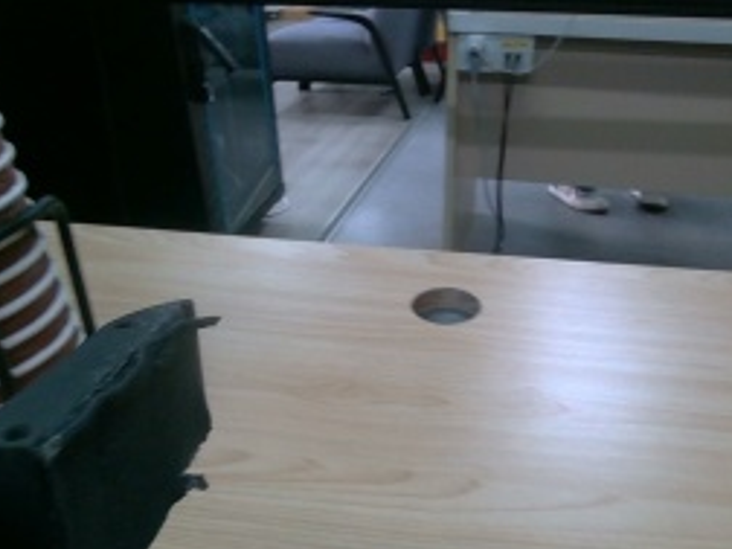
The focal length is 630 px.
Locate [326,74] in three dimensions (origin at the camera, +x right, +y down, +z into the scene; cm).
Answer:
(-19.7, -106.4, 342.3)

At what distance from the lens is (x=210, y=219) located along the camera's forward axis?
1.674 meters

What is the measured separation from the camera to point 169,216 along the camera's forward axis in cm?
164.2

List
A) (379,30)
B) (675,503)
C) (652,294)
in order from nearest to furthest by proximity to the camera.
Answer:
(675,503) → (652,294) → (379,30)

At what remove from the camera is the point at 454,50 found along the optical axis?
57.62 inches

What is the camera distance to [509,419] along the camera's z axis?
0.341 meters

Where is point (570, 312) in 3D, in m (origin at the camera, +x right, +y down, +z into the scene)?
(0.146, 0.027, 0.436)

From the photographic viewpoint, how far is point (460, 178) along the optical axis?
163.0 centimetres

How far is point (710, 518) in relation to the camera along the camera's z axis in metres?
0.274

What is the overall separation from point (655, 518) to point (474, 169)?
1.380 m

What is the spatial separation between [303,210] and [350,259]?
5.983 feet

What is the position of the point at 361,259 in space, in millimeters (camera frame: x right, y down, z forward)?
(-2, -11, 518)

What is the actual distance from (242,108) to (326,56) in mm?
1641

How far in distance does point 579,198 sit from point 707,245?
482 mm

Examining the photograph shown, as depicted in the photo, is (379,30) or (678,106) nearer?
(678,106)

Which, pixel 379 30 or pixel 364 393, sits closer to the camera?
pixel 364 393

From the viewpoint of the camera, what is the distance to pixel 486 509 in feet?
0.944

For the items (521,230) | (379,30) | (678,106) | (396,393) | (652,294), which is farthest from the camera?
(379,30)

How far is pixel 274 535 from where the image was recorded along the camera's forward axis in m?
0.284

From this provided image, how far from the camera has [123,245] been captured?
56.1 cm

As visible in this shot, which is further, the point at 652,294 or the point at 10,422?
the point at 652,294

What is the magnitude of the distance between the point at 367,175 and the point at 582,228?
3.011 ft

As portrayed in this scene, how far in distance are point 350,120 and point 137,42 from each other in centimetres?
198.0
